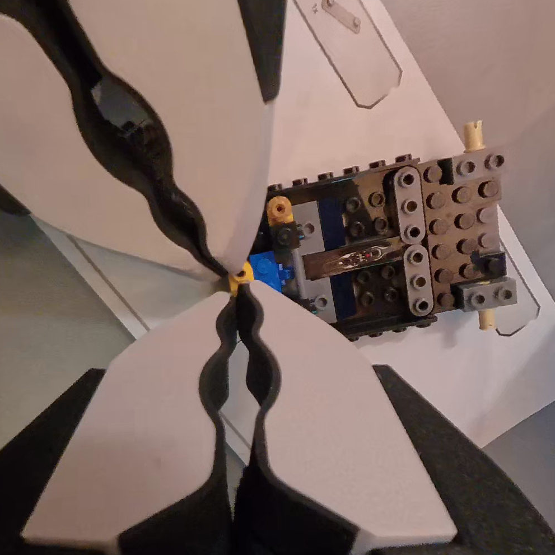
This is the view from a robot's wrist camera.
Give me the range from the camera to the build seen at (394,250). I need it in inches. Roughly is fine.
6
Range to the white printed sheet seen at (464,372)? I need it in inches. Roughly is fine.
7
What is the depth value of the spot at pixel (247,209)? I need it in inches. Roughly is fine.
5
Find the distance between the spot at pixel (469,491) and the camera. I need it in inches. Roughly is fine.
3
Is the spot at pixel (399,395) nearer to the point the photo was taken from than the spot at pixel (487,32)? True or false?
True.
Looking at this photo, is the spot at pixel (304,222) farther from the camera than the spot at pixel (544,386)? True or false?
False.
